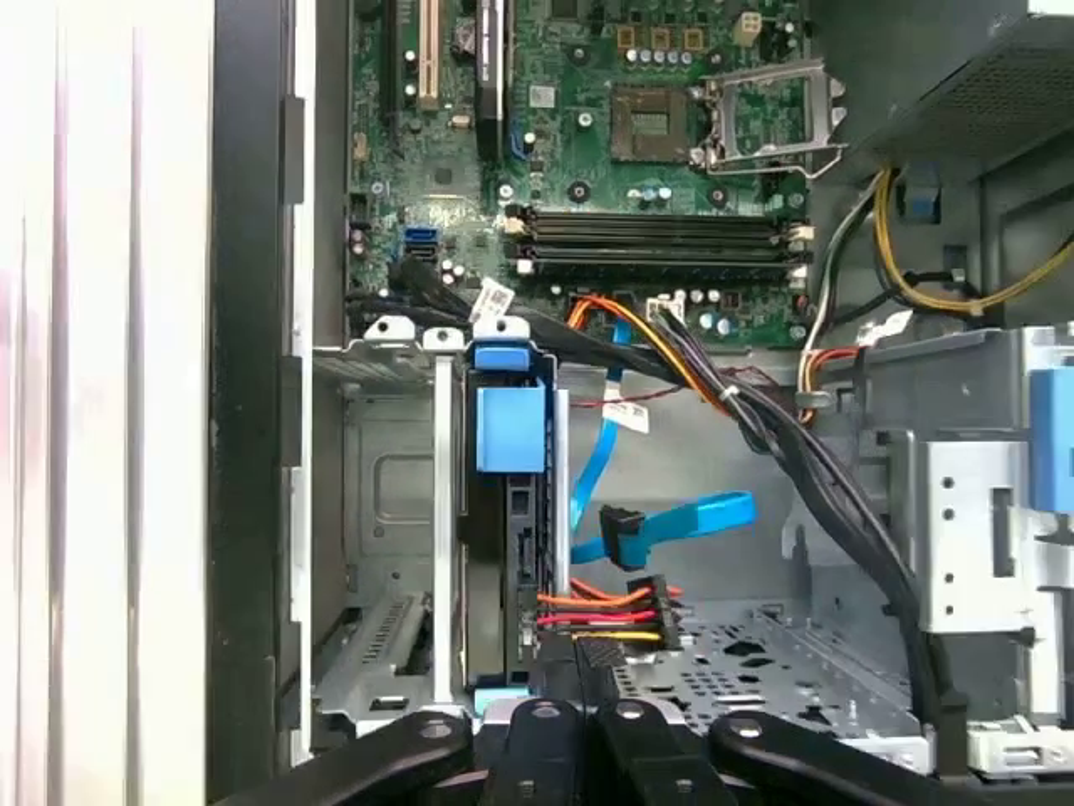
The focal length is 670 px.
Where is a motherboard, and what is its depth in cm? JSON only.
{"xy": [546, 143], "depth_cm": 32.2}
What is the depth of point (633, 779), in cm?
9.1
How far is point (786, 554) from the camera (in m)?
0.332
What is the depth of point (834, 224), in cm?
33.6
